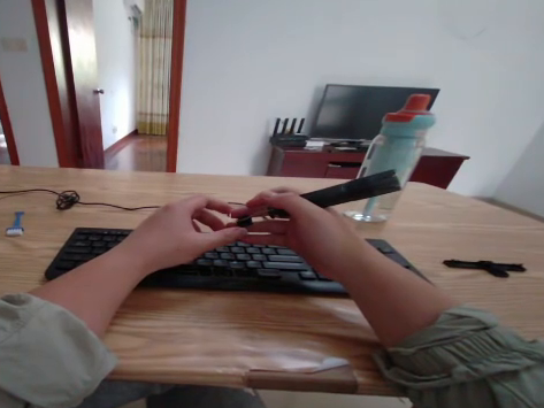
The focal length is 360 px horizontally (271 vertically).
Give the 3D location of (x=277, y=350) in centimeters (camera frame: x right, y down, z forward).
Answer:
(0.7, 16.2, 28.9)

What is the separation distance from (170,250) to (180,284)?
0.248 ft

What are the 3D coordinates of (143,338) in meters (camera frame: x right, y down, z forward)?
(-0.106, 0.150, 0.268)

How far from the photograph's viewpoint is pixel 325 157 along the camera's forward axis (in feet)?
8.774

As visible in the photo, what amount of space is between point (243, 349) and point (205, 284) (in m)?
0.107

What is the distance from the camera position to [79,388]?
0.179 m

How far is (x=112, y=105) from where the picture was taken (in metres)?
4.795

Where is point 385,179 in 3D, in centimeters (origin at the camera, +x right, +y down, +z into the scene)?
(8.6, -2.2, 33.6)

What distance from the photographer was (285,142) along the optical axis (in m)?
2.669

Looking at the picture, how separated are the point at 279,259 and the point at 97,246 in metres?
0.219

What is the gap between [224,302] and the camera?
343 mm

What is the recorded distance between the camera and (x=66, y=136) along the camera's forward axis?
8.297ft

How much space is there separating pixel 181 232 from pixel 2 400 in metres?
0.217

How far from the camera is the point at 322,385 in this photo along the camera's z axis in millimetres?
264

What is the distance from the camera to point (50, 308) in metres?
0.192

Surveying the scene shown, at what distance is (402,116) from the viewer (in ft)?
2.024
